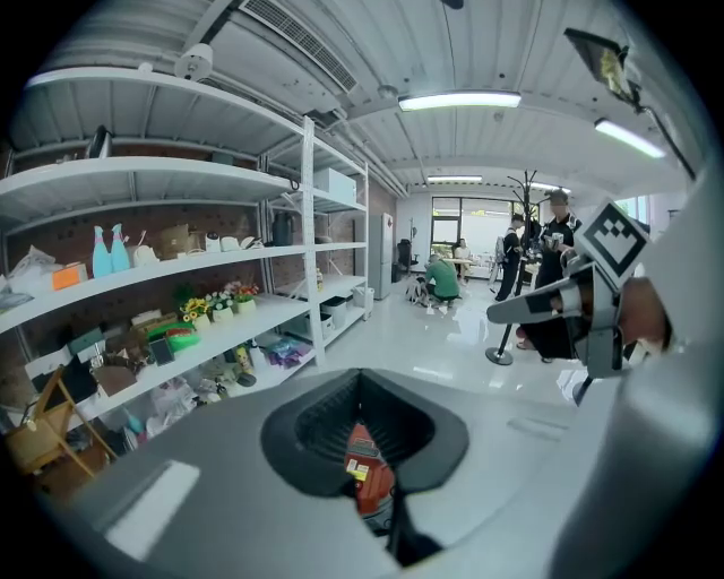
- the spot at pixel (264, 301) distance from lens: 122 cm.
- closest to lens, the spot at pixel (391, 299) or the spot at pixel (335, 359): The spot at pixel (335, 359).
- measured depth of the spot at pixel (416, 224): 512 cm.
